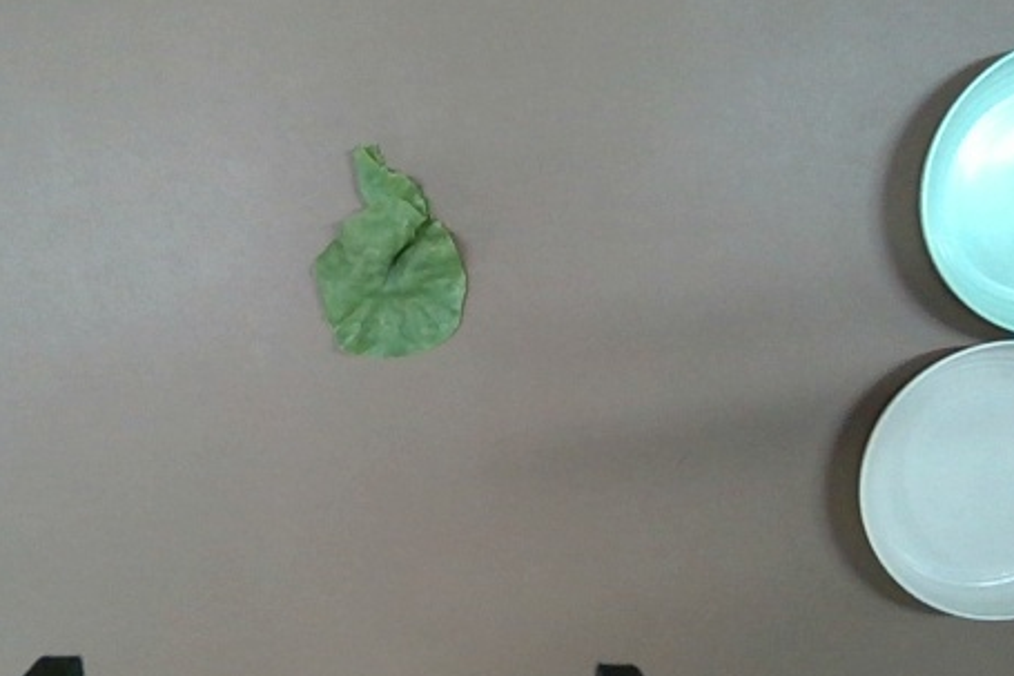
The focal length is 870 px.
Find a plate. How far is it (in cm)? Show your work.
Position in the image: (979, 483)
Endpoints: (980, 346), (980, 619)
Span in the image = 619 - 346 = 273 px
Real span: about 19.6 cm
Distance from the camera = focal length * real span / span in the image = 870 * 19.6 / 273 = 62.5 cm
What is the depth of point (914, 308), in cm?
59.8
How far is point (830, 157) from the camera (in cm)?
58.6
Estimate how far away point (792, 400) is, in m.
0.609
